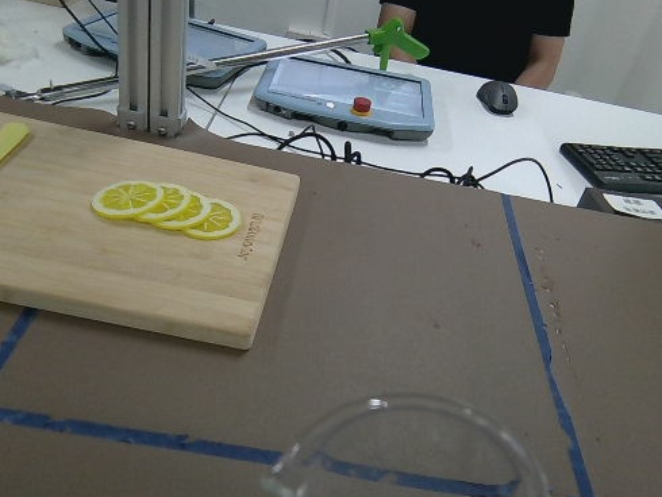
Is pixel column 220, row 280 nearer than 30 centimeters to the camera or not? Answer yes or no.
No.
distance from camera to pixel column 138, row 301?
45.5 centimeters.
I want to know how far pixel column 455, row 30 is from the camera.
154.6 centimeters.
Find the distance between pixel column 433, row 33 and pixel column 72, row 200.
124.2 centimeters.
Which is farther from the spot the photo was taken from, pixel column 100, row 57 or pixel column 433, row 33?
Pixel column 433, row 33.
From where this photo was taken, how far away is pixel column 72, row 200?
53.9 centimeters.
